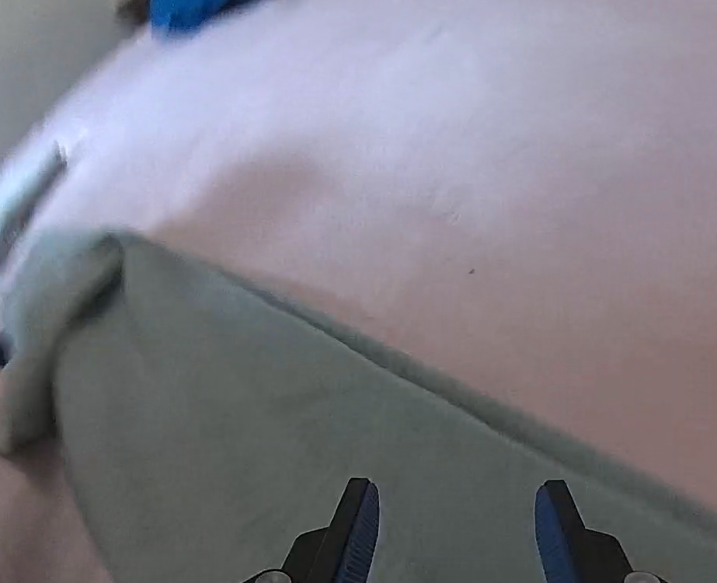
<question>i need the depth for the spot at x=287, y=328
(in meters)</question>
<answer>0.206</answer>
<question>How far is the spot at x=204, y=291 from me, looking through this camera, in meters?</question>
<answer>0.243</answer>
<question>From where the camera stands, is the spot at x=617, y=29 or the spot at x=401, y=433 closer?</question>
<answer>spot at x=401, y=433</answer>
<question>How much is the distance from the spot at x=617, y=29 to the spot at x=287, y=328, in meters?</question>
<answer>0.308</answer>
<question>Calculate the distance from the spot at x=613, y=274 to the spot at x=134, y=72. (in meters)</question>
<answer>0.795</answer>
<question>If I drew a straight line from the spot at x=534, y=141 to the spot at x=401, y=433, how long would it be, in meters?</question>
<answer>0.160</answer>
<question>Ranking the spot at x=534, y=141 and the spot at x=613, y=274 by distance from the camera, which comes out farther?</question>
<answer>spot at x=534, y=141</answer>
